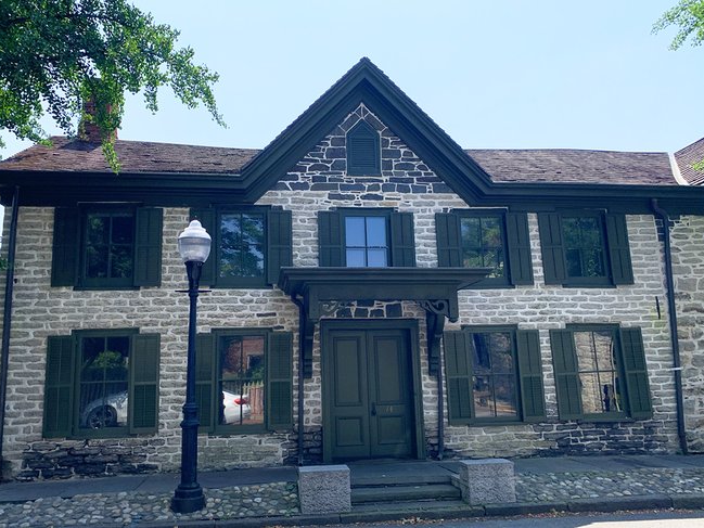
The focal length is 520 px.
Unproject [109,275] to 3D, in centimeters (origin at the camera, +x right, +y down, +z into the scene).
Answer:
(-437, 21, 924)

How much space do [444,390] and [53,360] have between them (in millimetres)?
6832

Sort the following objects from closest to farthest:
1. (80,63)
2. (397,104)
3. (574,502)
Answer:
(574,502) → (80,63) → (397,104)

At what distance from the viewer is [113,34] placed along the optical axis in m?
8.42

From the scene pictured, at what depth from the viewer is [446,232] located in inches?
398

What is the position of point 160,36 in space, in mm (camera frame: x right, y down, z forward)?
(-3268, -3876, 8753)

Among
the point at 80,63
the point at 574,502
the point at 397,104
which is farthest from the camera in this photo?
the point at 397,104

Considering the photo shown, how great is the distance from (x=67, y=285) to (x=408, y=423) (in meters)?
6.53

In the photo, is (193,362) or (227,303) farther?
(227,303)

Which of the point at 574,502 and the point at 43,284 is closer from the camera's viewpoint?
the point at 574,502

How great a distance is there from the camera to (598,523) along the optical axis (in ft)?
21.3

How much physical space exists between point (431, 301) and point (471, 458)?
3038 millimetres

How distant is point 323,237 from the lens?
972cm

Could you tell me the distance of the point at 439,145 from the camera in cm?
1029

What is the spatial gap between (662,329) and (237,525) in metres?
8.70

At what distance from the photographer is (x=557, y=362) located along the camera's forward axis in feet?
32.4

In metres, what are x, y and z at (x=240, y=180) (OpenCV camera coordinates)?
(-2.05, -1.53, 9.47)

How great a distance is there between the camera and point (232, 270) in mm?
9505

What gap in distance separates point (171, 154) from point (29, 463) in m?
6.42

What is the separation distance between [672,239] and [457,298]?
5.14 m

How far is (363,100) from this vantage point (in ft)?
34.5

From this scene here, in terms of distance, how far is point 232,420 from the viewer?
905cm
